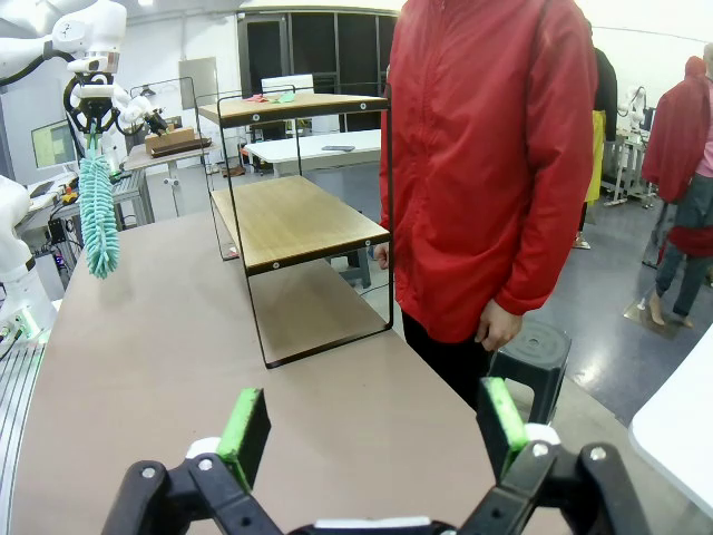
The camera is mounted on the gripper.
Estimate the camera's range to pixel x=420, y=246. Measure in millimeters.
697 millimeters.
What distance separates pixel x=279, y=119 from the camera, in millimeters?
409 millimeters.
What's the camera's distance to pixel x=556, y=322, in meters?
1.88 meters.
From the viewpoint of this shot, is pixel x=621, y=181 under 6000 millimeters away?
Yes.
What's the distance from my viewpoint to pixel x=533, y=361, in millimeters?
1142 millimeters.
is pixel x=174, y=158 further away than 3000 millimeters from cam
No.
